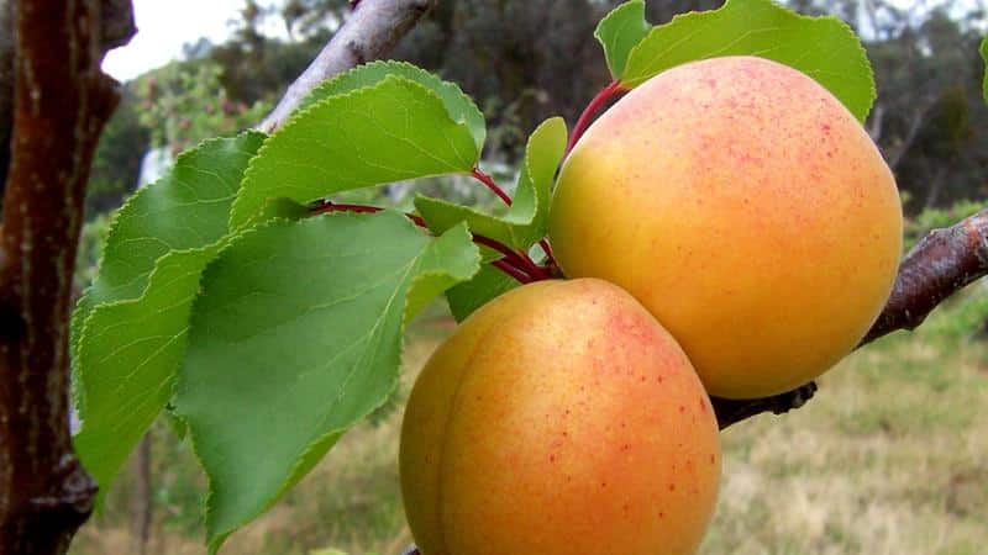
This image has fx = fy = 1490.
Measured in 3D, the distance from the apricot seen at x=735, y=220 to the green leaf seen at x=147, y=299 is 8.8 centimetres.
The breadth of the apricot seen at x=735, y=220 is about 5.2 centimetres.
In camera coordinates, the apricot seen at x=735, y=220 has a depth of 22.4 centimetres.
